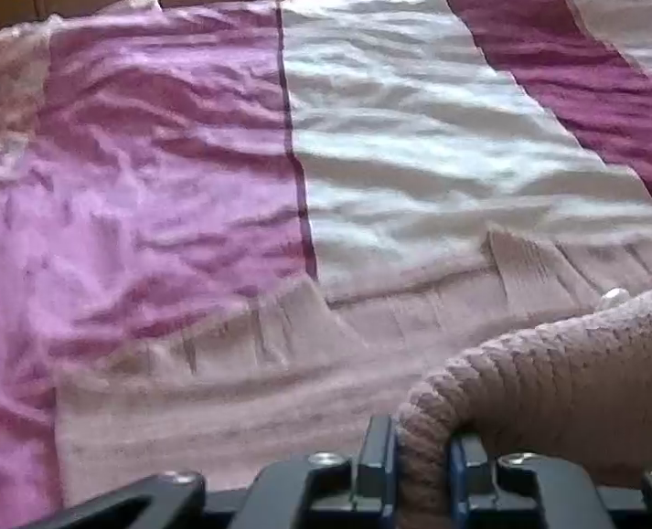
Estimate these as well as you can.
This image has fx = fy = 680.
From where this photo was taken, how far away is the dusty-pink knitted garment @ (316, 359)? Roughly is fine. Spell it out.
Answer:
seventeen inches
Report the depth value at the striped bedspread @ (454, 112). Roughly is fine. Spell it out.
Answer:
thirty-one inches
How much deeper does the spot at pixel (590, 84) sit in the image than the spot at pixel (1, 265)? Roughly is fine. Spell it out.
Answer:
six inches
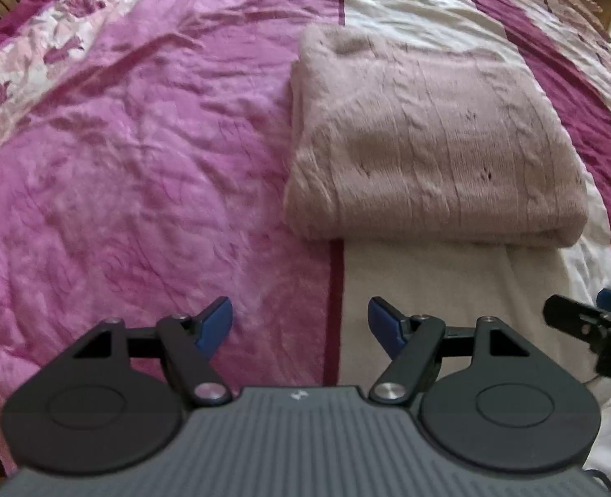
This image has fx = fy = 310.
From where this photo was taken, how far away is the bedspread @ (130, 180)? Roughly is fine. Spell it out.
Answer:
eight inches
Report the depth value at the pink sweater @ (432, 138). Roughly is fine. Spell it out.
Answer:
seven inches
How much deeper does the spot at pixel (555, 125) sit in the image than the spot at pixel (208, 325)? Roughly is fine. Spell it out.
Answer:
two inches
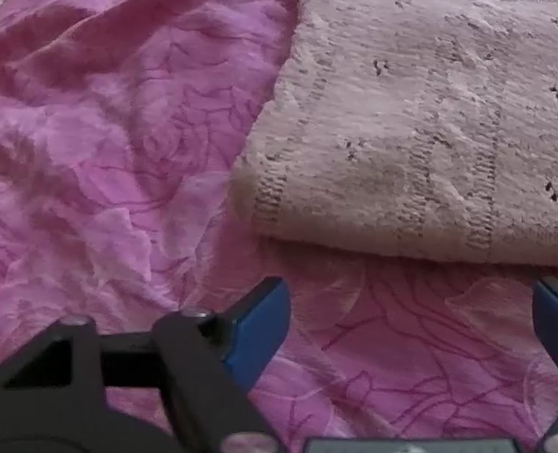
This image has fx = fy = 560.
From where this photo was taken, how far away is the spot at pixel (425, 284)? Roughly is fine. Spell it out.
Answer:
eight inches
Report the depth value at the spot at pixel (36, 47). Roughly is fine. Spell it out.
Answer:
thirteen inches
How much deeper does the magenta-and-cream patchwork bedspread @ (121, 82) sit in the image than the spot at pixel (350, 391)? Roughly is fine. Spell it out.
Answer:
four inches
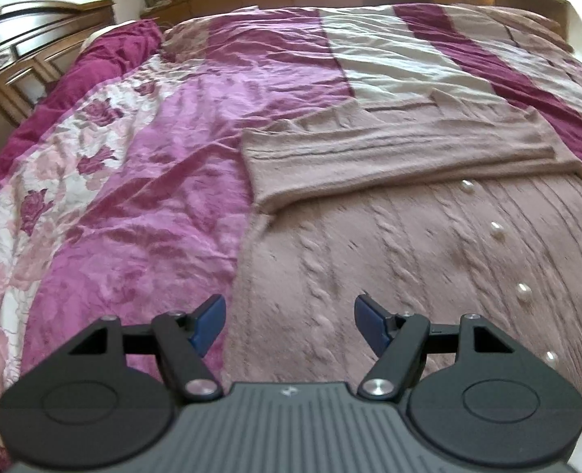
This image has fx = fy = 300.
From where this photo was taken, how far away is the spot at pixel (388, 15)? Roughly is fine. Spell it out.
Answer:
thirty-four inches
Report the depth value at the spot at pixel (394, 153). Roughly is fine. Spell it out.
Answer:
thirteen inches
